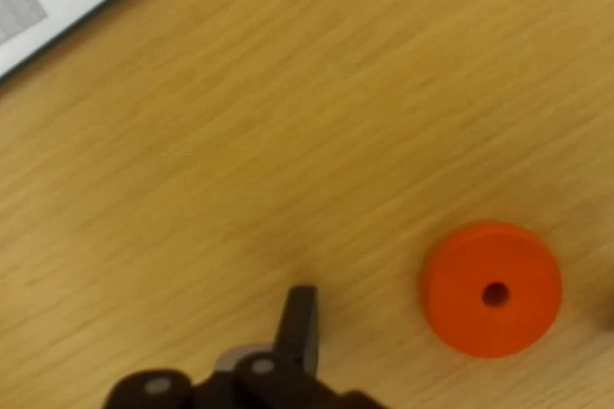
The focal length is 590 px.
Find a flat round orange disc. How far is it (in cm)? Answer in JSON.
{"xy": [490, 322], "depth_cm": 14.6}
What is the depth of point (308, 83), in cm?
14.1
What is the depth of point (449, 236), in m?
0.15
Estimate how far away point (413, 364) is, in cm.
16.3
